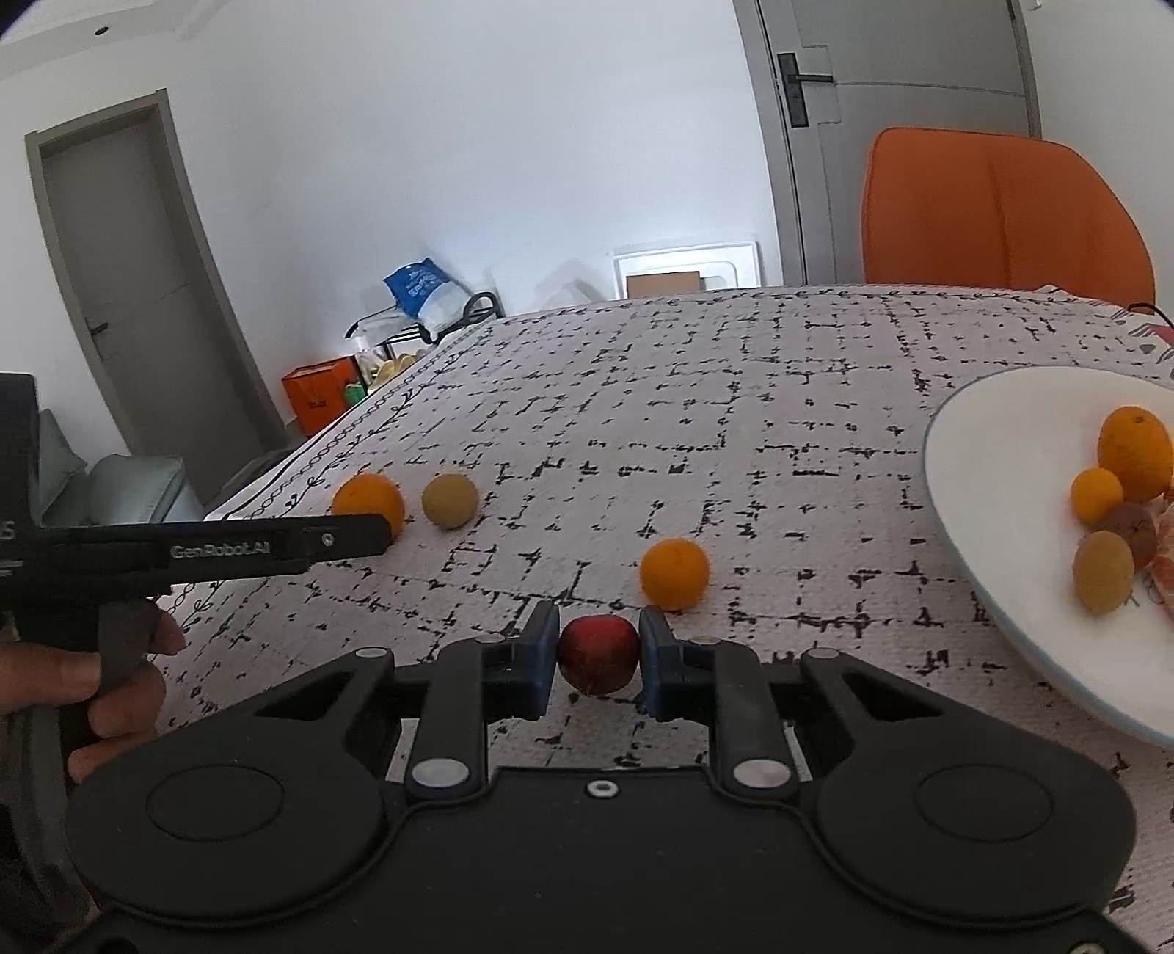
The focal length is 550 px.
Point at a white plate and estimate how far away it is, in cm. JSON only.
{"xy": [1009, 445], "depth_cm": 18.3}
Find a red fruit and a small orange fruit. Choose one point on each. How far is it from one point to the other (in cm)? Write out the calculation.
Red fruit: pixel (596, 647), depth ≈ 11.5 cm
Small orange fruit: pixel (674, 571), depth ≈ 18.2 cm
Difference across the image ≈ 2.6 cm
Depth difference = 18.2 − 11.5 = 6.7 cm
Straight-line distance = √(difference across the image² + depth difference²) = √(2.6² + 6.7²) = 7.2 cm
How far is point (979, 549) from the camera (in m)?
0.139
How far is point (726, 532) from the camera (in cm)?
21.7
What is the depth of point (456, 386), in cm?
42.7
